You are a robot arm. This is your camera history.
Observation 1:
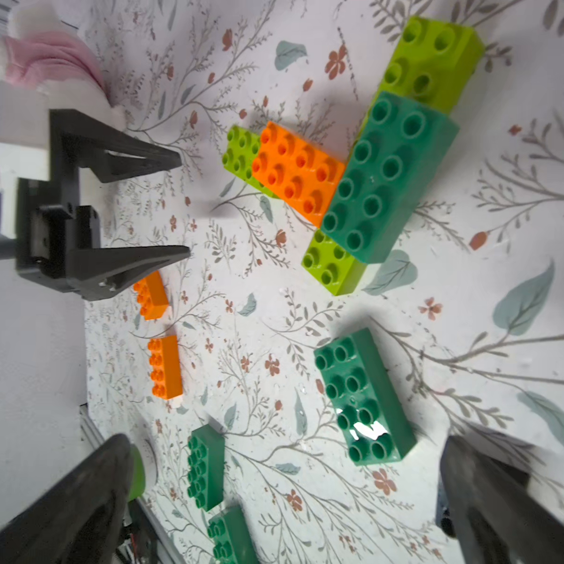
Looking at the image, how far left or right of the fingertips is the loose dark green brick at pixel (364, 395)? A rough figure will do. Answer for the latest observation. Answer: right: 4 centimeters
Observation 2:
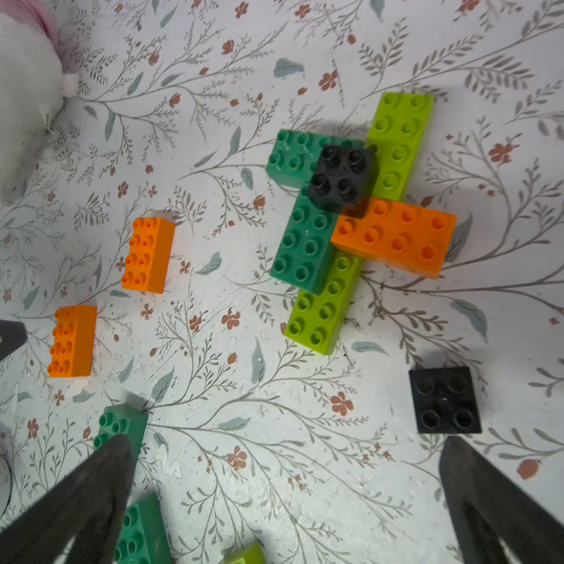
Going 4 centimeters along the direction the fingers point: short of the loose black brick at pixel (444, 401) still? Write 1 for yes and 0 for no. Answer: 1
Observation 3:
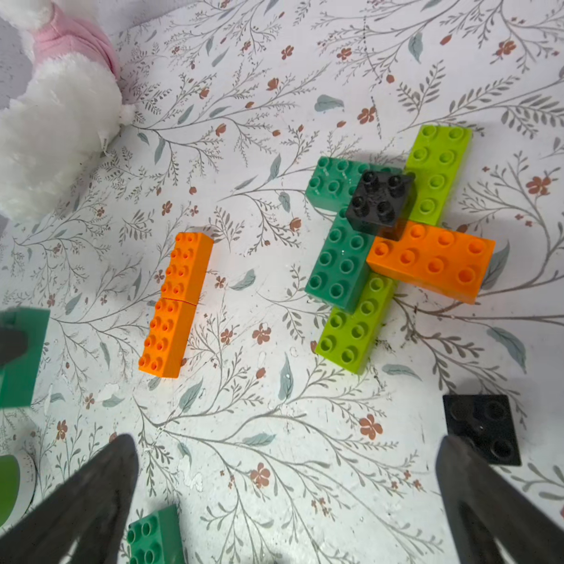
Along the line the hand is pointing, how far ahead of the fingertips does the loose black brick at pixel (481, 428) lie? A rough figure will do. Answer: approx. 5 centimeters
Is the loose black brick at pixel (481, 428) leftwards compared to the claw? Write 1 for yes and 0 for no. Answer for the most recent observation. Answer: 0
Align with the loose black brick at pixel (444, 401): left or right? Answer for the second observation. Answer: right
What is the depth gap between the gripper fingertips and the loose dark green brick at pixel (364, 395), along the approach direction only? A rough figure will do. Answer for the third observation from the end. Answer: approx. 6 centimeters
